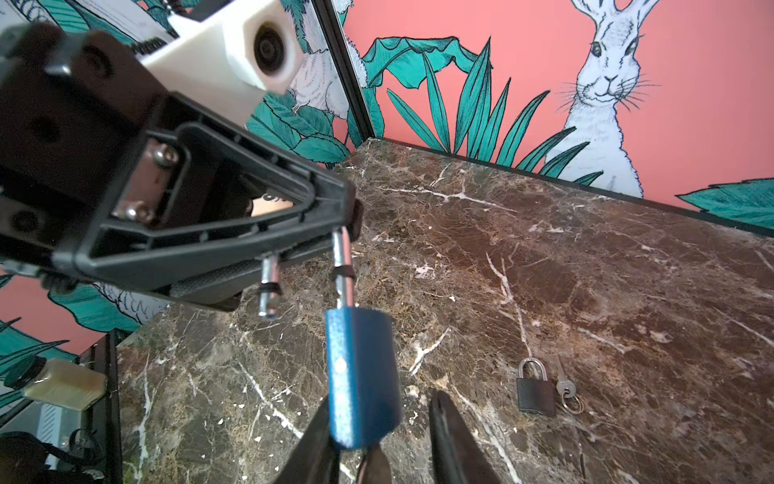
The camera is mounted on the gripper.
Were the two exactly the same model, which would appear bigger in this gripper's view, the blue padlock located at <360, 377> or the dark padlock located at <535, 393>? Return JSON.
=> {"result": "the blue padlock"}
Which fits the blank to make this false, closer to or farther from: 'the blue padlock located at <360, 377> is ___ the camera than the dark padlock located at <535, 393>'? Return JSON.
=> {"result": "farther from"}
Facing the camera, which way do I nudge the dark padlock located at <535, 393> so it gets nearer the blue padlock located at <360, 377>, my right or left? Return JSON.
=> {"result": "right"}
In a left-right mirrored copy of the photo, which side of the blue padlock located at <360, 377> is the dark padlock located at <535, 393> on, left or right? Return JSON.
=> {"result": "left"}
